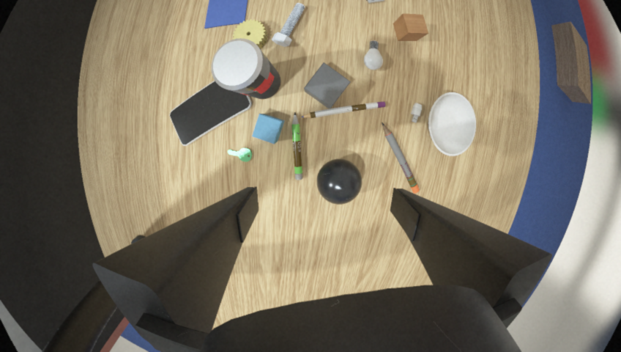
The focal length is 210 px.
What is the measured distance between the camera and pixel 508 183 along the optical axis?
345 mm

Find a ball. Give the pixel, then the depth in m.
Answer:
(339,181), 0.274 m

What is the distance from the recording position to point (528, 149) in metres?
0.321

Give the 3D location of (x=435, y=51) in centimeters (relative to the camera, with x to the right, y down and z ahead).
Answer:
(21.5, -21.4, 27.8)

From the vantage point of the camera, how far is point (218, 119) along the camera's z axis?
30.5 centimetres

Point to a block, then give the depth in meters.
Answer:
(268,128), 0.285 meters

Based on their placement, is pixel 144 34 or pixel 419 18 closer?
pixel 419 18

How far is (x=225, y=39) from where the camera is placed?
10.86 inches

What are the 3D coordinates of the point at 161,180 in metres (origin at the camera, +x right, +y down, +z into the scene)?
(-0.289, 0.009, 0.342)

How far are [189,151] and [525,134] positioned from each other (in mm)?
723

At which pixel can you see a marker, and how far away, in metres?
(296, 148), 0.315 metres

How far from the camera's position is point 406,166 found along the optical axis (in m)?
0.322

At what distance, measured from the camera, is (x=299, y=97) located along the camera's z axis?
0.305 m

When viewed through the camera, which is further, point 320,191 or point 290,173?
point 290,173

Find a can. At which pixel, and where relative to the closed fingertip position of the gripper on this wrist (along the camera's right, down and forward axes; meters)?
(244,70), offset (-0.070, -0.112, 0.042)

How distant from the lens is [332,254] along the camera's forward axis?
382 millimetres

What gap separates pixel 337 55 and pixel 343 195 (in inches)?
8.25

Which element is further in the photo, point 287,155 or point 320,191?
point 287,155

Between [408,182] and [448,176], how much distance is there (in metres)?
0.091

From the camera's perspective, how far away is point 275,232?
14.52 inches

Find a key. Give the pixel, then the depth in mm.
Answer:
(242, 154), 326 mm

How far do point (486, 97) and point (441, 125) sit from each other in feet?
0.456

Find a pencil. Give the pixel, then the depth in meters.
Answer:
(345, 109), 0.302 meters
